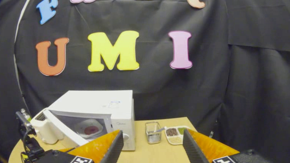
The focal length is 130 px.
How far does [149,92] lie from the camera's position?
33.14 inches

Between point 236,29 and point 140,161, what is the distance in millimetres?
1098

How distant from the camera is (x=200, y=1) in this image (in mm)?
642

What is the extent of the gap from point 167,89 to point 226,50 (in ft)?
1.910

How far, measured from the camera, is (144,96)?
2.787 feet

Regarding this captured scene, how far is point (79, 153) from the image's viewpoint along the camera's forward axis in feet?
0.244

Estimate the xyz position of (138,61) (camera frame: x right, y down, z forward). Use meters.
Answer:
(-0.040, -0.150, 0.787)

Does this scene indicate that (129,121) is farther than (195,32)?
No

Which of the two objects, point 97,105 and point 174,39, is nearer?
point 97,105

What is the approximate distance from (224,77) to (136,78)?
688 mm

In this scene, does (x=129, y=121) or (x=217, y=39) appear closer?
(x=129, y=121)

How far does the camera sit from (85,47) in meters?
0.705

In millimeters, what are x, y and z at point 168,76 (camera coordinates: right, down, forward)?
(159, -41, 810)

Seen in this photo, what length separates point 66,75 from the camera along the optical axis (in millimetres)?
687

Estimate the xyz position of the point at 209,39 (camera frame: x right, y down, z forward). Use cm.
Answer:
(46.6, -35.4, 75.0)

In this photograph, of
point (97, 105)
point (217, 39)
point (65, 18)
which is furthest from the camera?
point (217, 39)

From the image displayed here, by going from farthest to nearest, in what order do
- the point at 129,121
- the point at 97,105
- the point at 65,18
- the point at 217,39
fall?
the point at 217,39 > the point at 65,18 > the point at 97,105 > the point at 129,121

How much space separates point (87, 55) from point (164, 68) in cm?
51.7

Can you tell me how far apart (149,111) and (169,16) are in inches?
31.14

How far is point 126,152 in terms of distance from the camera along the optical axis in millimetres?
484

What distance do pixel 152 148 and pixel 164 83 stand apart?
0.484 metres

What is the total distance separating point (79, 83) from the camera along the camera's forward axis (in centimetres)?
72.1

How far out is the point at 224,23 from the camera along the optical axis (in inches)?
27.16
